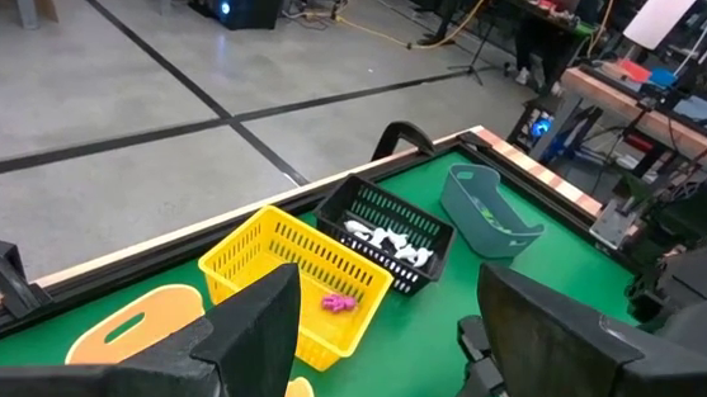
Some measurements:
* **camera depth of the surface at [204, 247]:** 0.4 meters.
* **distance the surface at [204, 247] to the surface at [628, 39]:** 2.5 meters.
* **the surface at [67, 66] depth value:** 2.1 meters.
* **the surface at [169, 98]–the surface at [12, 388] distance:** 2.4 meters.
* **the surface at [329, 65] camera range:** 3.2 meters.
